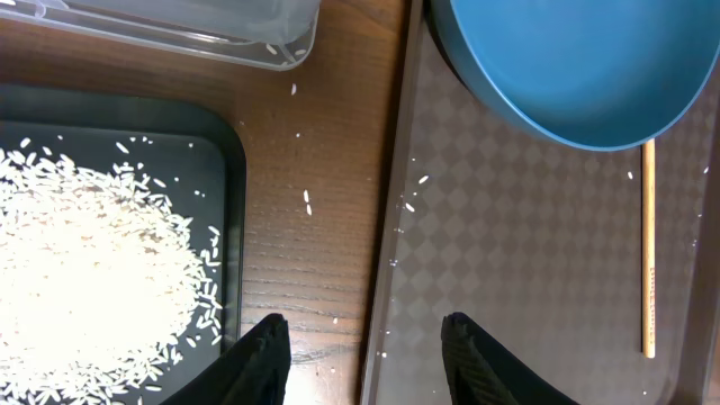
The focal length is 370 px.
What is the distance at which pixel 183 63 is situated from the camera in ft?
0.60

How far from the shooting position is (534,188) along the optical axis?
0.815 ft

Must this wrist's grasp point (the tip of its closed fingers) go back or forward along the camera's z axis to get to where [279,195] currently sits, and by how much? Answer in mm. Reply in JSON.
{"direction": "forward", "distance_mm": 106}

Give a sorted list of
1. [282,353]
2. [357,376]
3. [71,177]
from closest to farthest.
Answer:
[282,353], [71,177], [357,376]

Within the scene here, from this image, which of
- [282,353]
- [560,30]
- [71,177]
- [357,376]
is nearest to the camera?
[282,353]

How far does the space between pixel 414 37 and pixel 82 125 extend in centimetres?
17.9

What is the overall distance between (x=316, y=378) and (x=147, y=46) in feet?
0.66

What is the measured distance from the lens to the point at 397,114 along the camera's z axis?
0.22 metres

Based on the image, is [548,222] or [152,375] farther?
[548,222]

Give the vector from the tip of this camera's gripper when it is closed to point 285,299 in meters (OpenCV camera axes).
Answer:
(-0.042, 0.021, 0.111)

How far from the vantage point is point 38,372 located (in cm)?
16.9

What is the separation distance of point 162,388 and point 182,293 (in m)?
0.05

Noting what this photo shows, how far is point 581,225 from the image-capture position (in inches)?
10.36

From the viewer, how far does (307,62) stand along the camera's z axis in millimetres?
202

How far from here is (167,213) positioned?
0.18 metres

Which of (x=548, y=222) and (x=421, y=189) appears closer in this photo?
(x=421, y=189)

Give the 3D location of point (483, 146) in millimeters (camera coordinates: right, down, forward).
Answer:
(78, -36, 234)

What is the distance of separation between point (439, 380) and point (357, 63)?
20.4cm

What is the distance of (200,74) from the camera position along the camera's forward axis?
186 millimetres

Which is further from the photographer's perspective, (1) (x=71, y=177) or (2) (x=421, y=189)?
(2) (x=421, y=189)

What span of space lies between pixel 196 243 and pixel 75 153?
6.8 cm

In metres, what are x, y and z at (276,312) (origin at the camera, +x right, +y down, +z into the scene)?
(-0.048, 0.061, 0.205)

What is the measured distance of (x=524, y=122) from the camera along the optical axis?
0.614 ft

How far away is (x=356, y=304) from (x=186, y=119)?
5.41 inches

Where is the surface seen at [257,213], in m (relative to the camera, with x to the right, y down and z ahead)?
(-0.057, 0.005, 0.199)

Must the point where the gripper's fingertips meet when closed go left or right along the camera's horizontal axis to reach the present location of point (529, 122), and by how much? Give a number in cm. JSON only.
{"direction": "right", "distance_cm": 8.6}

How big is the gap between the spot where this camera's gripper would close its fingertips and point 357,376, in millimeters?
146
